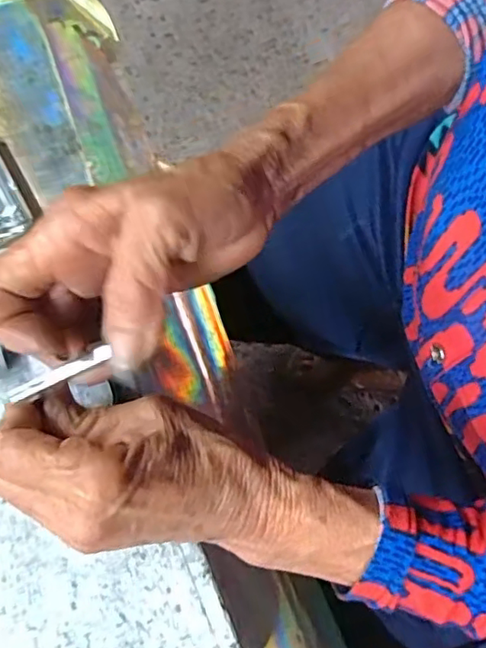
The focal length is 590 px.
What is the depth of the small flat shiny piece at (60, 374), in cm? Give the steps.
Edge pixels: (9, 402), (111, 349)
Real span ≈ 4.4 cm
Apparent span = √((111 - 9)² + (402 - 349)²) = 115 px
Depth = focal length × real span / apparent span = 590 × 4.4 / 115 = 22.6 cm
